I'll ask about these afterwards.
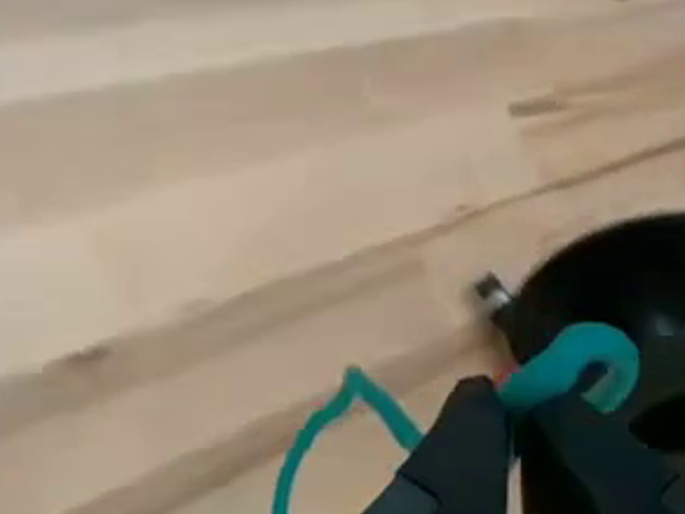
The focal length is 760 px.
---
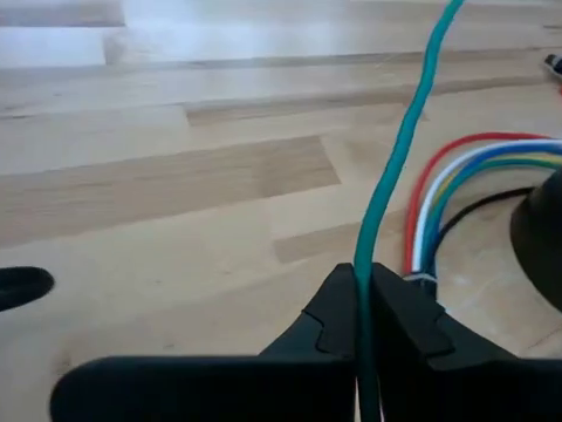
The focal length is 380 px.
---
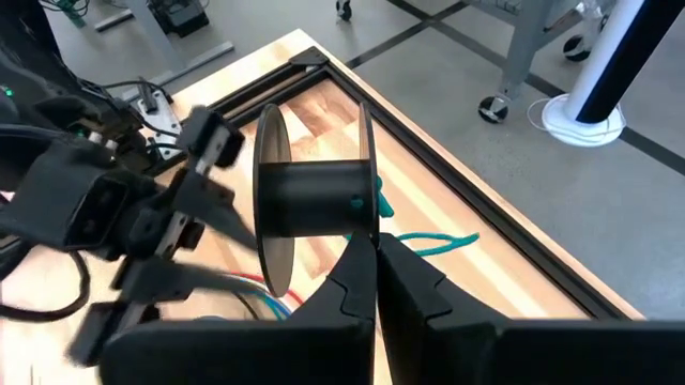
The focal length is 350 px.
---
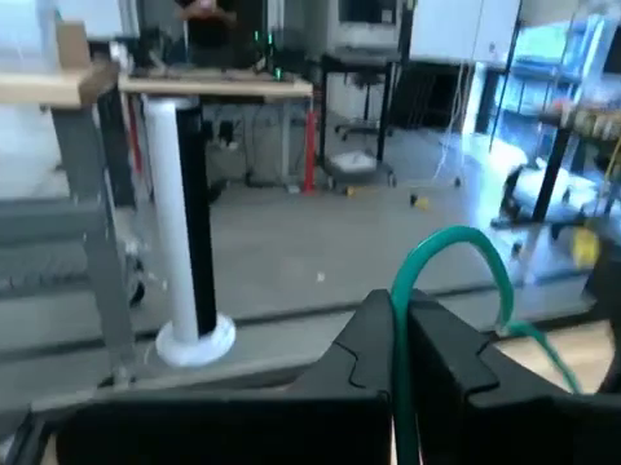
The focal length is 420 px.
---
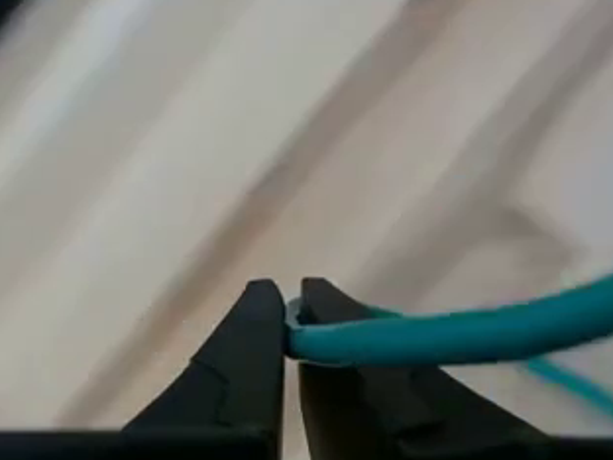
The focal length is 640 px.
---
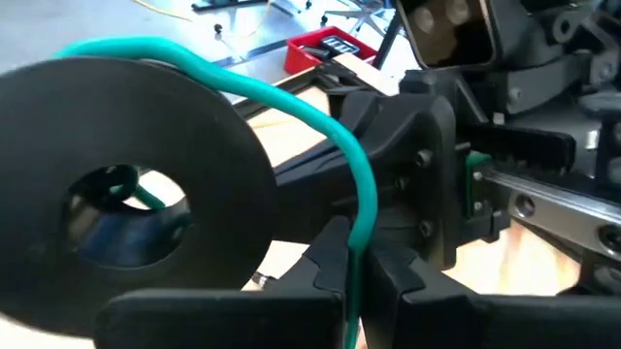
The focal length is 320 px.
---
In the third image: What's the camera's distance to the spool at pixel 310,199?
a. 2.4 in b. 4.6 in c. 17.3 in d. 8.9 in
b
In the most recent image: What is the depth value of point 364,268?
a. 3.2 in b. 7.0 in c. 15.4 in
a
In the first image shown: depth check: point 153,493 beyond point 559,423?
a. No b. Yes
b
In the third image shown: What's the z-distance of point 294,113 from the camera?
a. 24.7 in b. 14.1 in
a
